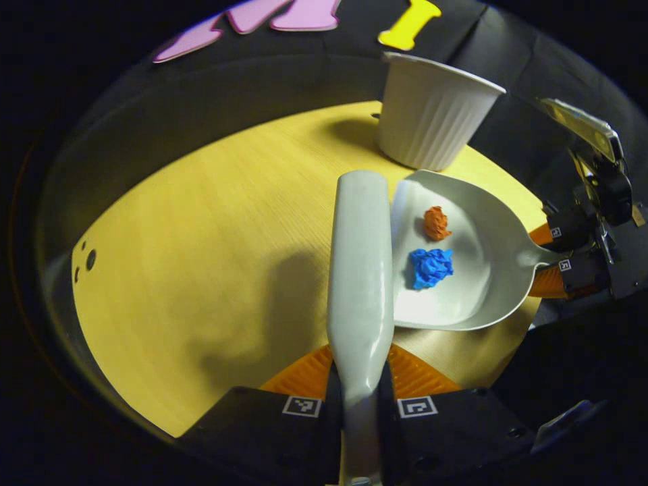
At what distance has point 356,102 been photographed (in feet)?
1.683

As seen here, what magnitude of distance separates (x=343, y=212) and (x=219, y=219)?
0.220 m

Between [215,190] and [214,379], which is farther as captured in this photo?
[215,190]

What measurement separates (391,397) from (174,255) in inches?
11.77

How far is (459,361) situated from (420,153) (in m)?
0.355

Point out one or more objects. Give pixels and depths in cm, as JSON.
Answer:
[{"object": "desktop", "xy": [209, 229], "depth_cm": 27.0}, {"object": "broom", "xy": [361, 270], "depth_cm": 11.4}]

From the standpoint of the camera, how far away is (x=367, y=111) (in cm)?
48.4

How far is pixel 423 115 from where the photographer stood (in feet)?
0.783

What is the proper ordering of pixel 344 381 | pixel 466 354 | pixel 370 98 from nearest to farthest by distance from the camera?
pixel 344 381
pixel 466 354
pixel 370 98

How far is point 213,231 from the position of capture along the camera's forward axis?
0.269 metres

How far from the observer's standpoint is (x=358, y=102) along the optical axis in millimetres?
514

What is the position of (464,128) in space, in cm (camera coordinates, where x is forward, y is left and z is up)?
(23.5, -20.4, 20.4)

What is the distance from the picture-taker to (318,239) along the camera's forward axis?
266 millimetres

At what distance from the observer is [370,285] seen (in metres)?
0.110

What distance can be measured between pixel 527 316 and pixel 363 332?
0.942 ft

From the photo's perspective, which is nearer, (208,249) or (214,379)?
(214,379)

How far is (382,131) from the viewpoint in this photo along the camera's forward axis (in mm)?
330

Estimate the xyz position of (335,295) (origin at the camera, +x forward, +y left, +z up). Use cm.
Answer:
(11.2, -0.5, -3.2)
